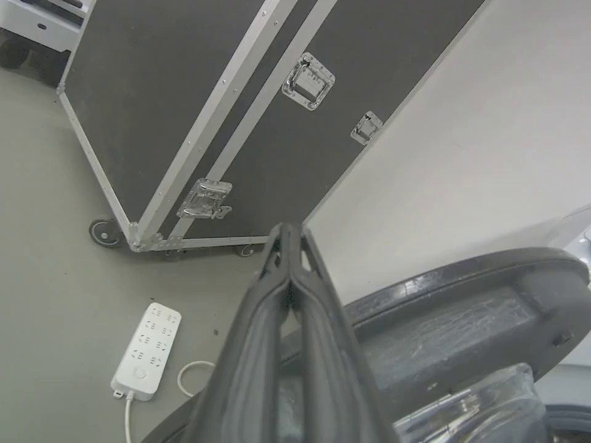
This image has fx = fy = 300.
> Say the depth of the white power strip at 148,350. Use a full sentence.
The white power strip at 148,350 appears at a camera distance of 72.2 centimetres.
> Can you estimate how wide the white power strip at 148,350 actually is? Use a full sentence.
The width across the white power strip at 148,350 works out to 9.8 centimetres.
